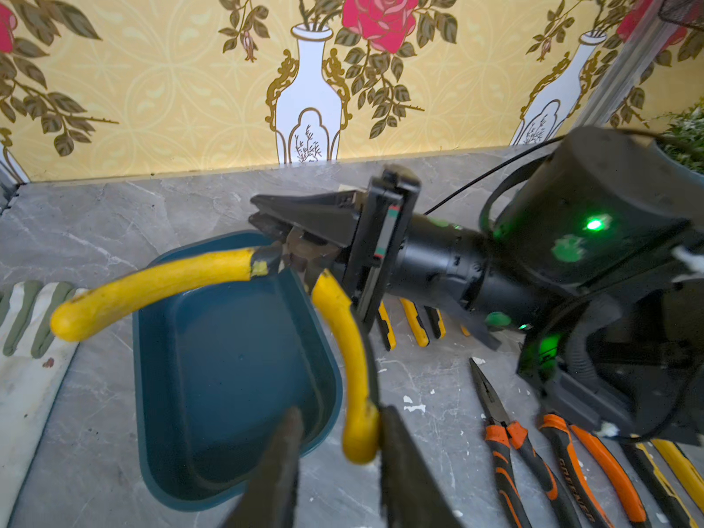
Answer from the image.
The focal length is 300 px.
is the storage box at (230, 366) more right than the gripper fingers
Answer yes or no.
no

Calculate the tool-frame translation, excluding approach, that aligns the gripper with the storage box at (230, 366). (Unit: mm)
116 millimetres to the left / 161 millimetres down

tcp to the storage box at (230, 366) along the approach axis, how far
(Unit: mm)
approx. 177 millimetres

